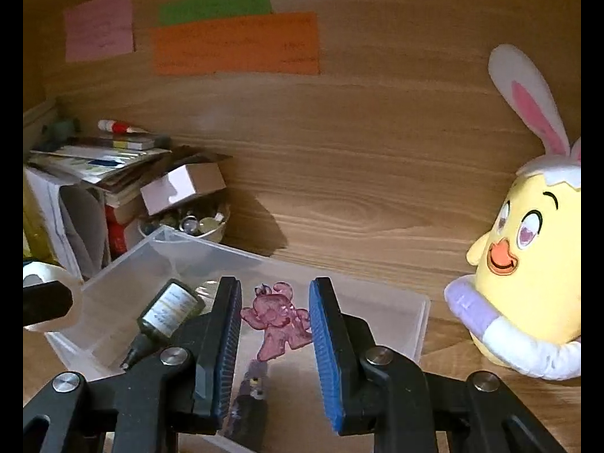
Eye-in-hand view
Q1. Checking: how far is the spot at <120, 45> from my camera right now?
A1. 370 mm

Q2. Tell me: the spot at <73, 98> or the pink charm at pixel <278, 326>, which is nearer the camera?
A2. The pink charm at pixel <278, 326>

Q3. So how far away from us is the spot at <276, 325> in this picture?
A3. 125 mm

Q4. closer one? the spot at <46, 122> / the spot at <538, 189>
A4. The spot at <538, 189>

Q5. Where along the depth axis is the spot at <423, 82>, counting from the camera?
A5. 302 mm

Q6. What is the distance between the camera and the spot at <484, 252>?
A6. 290 mm

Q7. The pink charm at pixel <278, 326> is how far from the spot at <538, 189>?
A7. 223 mm

